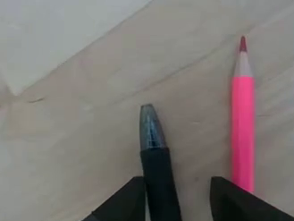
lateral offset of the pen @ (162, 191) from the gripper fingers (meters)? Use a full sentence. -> For the fingers to line up with the pen @ (162, 191), the hand should shift 0.007 meters left.
